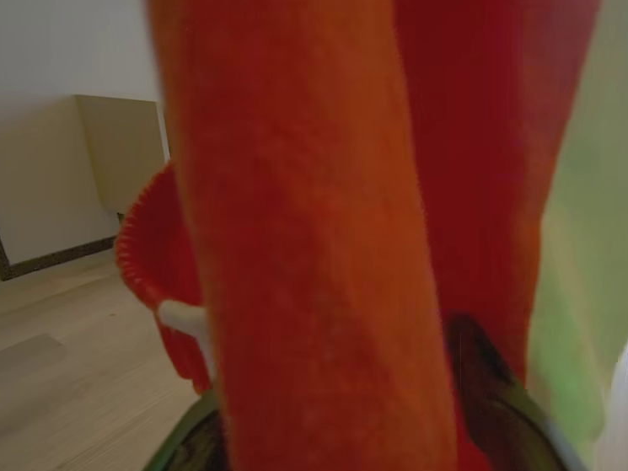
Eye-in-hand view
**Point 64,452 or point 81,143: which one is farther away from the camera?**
point 81,143

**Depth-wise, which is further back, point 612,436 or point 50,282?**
point 50,282

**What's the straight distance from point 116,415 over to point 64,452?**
0.10 metres

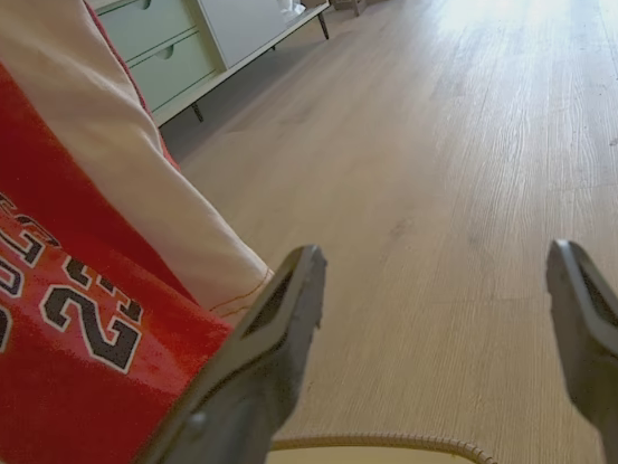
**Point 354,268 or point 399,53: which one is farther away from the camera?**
point 399,53

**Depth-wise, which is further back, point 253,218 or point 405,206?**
point 253,218

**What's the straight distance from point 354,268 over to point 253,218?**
0.38 metres

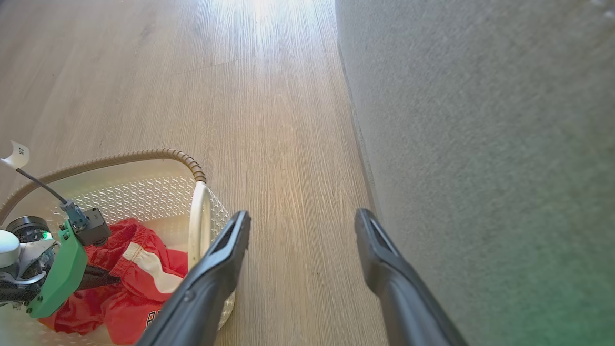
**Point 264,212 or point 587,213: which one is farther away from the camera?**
point 264,212

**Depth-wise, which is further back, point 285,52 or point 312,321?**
point 285,52

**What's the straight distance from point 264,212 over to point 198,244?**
0.18 metres

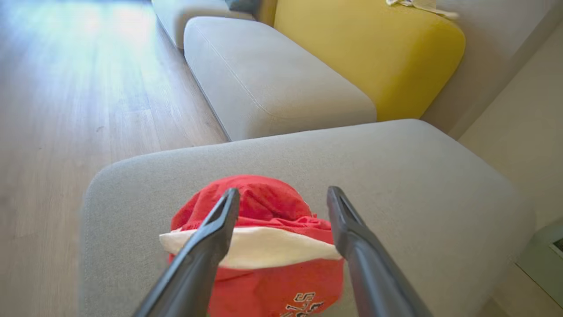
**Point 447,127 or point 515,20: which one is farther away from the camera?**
point 447,127

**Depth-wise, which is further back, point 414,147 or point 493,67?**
point 493,67

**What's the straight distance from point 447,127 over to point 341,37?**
0.61 metres

